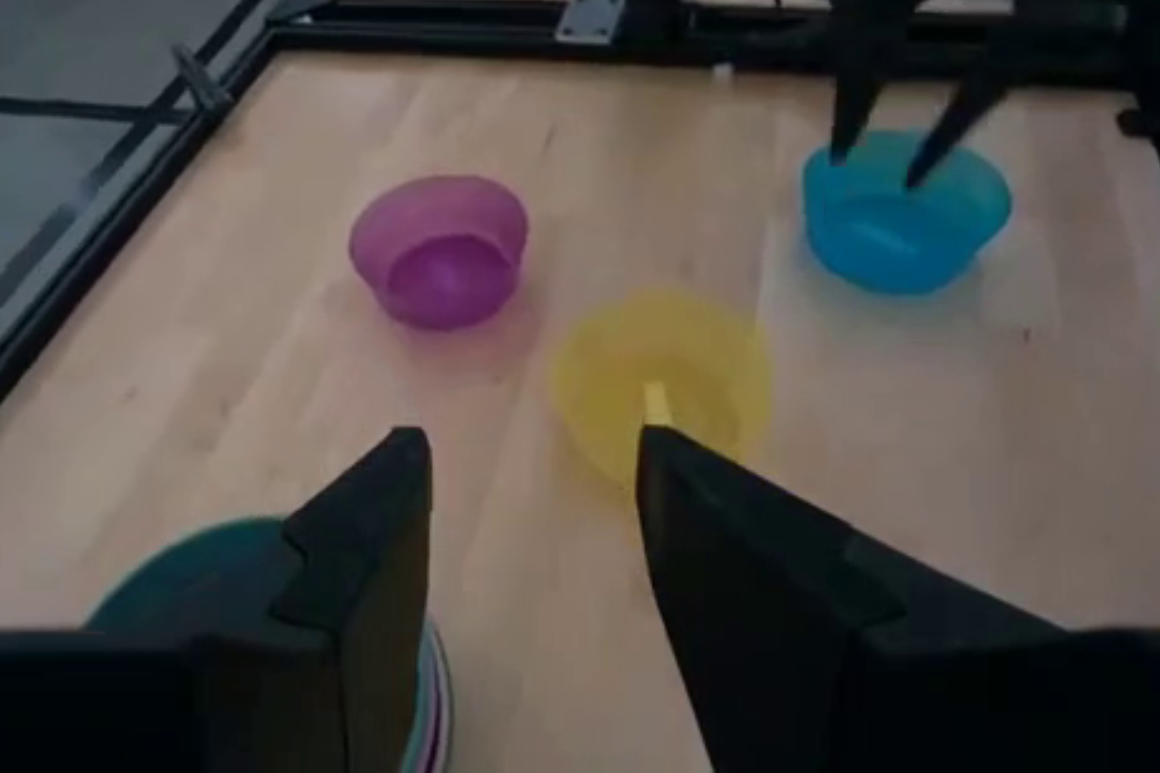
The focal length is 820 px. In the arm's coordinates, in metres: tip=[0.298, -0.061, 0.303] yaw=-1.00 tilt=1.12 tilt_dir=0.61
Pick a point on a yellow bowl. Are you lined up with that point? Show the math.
Yellow bowl: at (660, 357)
Spot straight below the gripper: below the picture
Error right in the picture ≈ 0.081 m
Error up in the picture ≈ 0.267 m
Picture right, in the arm's axes = (cos(yaw), sin(yaw)) = (cos(-1.00), sin(-1.00)) = (0.540, -0.841)
Picture up, in the arm's axes = (-sin(yaw), cos(yaw)) = (0.841, 0.540)
Move = error right × picture right + error up × picture up = 0.081 × (0.540, -0.841) + 0.267 × (0.841, 0.540) = (0.268, 0.076) m
Target = tip + move = (0.298, -0.061) + (0.268, 0.076) = (0.566, 0.015) m
Length of the move = √(0.268² + 0.076²) = 0.279 m
Lined up (within 0.02 m)? 0.279 ≥ 0.02, so no
